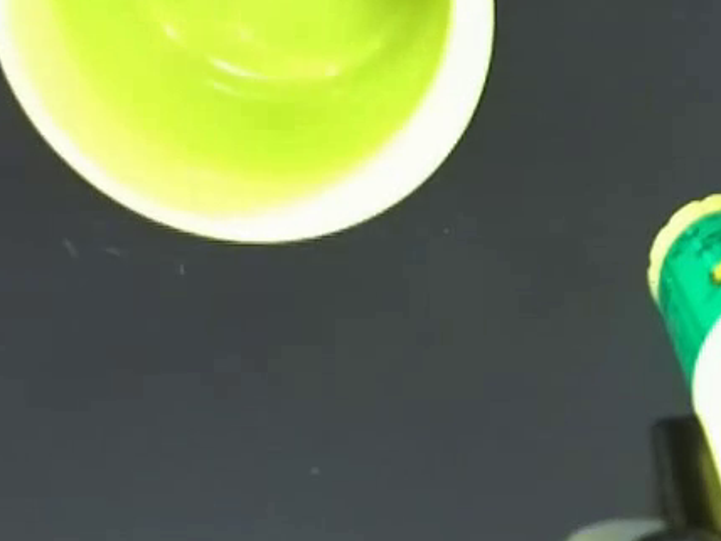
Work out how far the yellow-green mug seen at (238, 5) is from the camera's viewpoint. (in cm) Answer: Approx. 32.1 cm
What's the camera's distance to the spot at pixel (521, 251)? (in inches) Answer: Approx. 14.0 in
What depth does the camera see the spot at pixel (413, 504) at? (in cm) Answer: Approx. 39.4 cm
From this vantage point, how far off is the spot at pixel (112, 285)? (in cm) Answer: Approx. 36.1 cm
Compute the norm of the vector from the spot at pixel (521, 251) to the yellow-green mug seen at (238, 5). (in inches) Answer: Approx. 4.0 in
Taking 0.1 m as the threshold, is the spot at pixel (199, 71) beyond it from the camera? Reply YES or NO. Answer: YES
